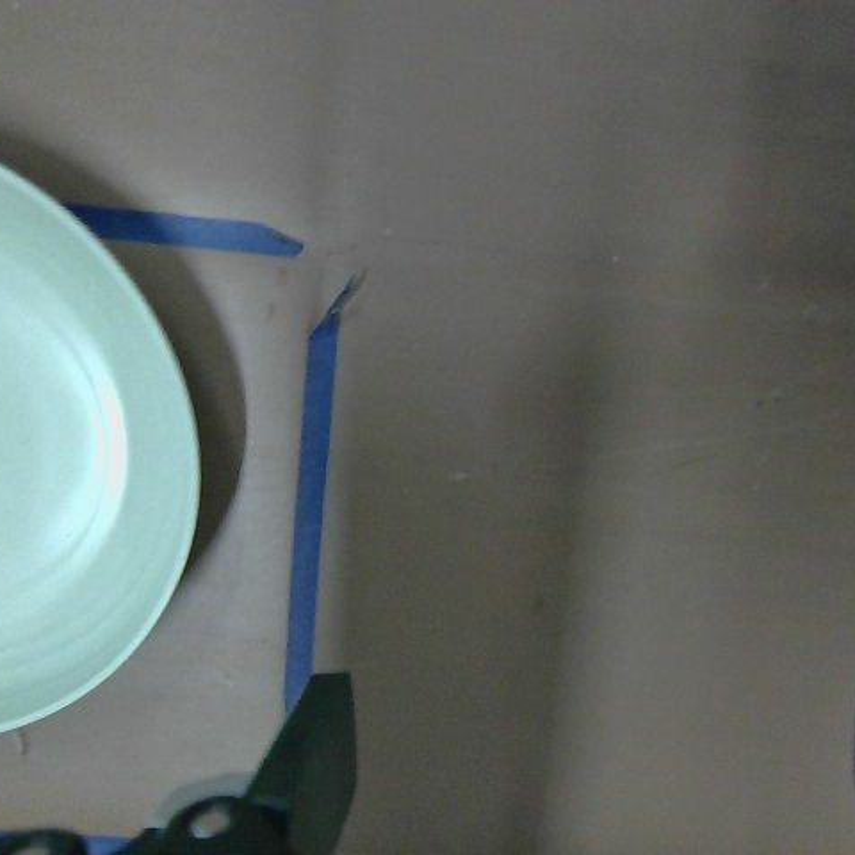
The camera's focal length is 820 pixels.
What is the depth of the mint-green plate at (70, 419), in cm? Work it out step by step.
True size: about 16.0 cm
Edges: (72, 216), (72, 700)
Size in pixels = 700 - 216 = 484 px
Depth = focal length * true size / size in pixels = 820 * 16.0 / 484 = 27.1 cm
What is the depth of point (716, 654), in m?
0.313
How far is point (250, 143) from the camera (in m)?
0.258
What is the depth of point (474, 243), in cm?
27.0
